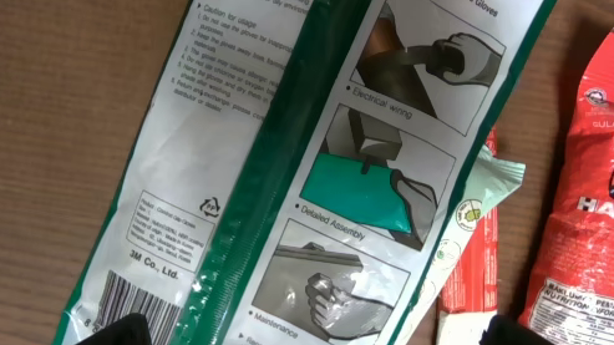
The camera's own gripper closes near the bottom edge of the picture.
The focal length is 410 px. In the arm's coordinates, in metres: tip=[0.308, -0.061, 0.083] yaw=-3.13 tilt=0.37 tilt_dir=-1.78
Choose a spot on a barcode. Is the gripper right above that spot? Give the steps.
Barcode: at (126, 299)
Where the gripper would land: (297, 272)
Error right in the picture ≈ -0.068 m
Error up in the picture ≈ -0.015 m
Picture right, in the arm's axes = (cos(yaw), sin(yaw)) = (cos(-3.13), sin(-3.13)) = (-1.000, -0.012)
Picture up, in the arm's axes = (-sin(yaw), cos(yaw)) = (0.012, -1.000)
Move = error right · picture right + error up · picture up = -0.068 · (-1.000, -0.012) + (-0.015) · (0.012, -1.000) = (0.068, 0.016) m
New position = tip + move = (0.308, -0.061) + (0.068, 0.016) = (0.376, -0.045) m
Length of the move = √(0.068² + 0.016²) = 0.070 m
Lined up (within 0.02 m)? 0.070 ≥ 0.02, so no
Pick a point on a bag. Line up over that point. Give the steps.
Bag: at (273, 227)
Where the gripper would land: (297, 272)
Error right in the picture ≈ -0.009 m
Error up in the picture ≈ 0.016 m
Picture right, in the arm's axes = (cos(yaw), sin(yaw)) = (cos(-3.13), sin(-3.13)) = (-1.000, -0.012)
Picture up, in the arm's axes = (-sin(yaw), cos(yaw)) = (0.012, -1.000)
Move = error right · picture right + error up · picture up = -0.009 · (-1.000, -0.012) + 0.016 · (0.012, -1.000) = (0.009, -0.016) m
New position = tip + move = (0.308, -0.061) + (0.009, -0.016) = (0.317, -0.077) m
Length of the move = √(0.009² + (-0.016)²) = 0.018 m
Lined up already (within 0.02 m)? 0.018 < 0.02, so yes
